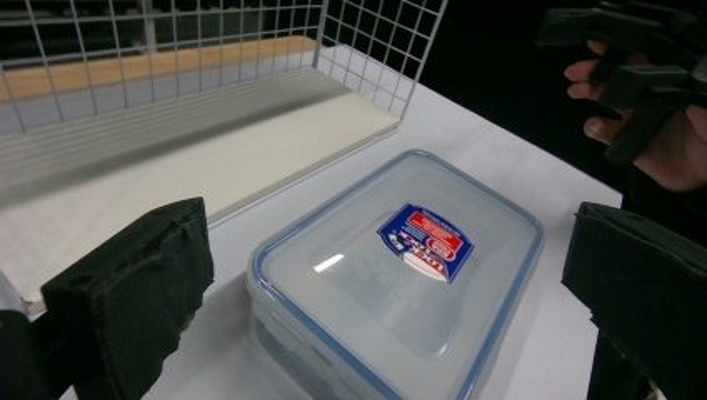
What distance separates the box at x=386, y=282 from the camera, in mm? 194 mm
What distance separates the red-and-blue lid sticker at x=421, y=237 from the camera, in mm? 225 mm
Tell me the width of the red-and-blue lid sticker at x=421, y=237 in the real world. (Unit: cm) 5 cm
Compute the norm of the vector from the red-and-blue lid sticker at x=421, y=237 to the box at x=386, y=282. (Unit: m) 0.04 m
